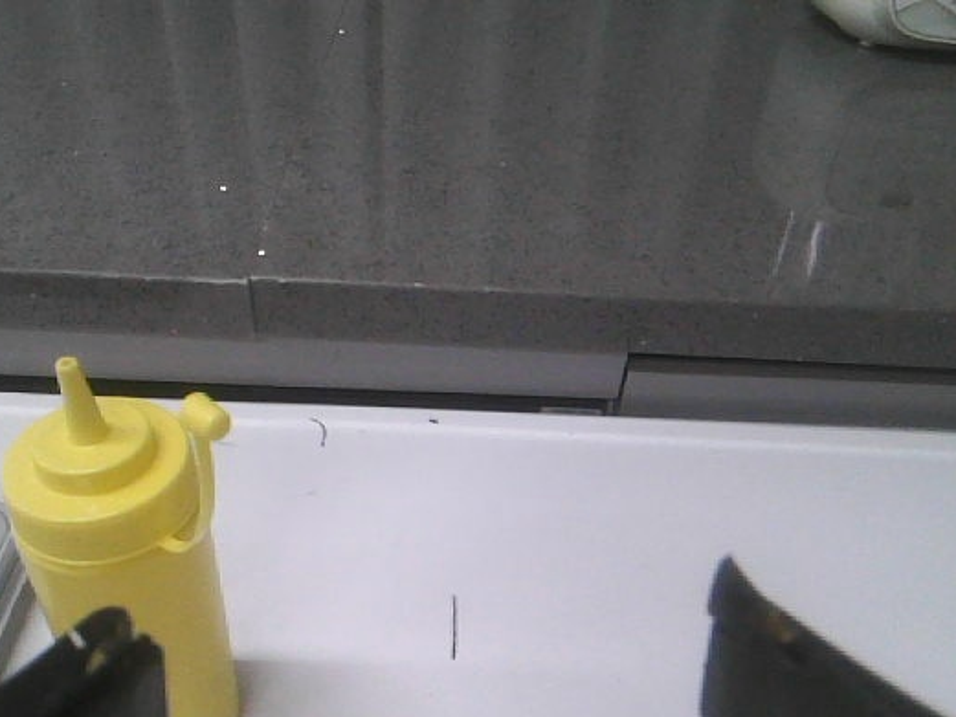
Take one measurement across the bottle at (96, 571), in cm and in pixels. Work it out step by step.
True span ≈ 6.1 cm
Edge pixels: (27, 574), (214, 566)
Span in the image = √((214 − 27)² + (574 − 566)²) = 187 px
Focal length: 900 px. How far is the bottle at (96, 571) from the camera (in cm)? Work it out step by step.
Depth = focal length × true span / span in the image = 900 × 6.1 / 187 = 29.4 cm
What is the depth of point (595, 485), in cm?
52.0
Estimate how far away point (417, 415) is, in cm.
56.2
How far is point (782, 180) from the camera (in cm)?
61.3
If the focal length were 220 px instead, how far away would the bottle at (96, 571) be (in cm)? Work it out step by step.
Depth = focal length × true span / span in the image = 220 × 6.1 / 187 = 7.2 cm
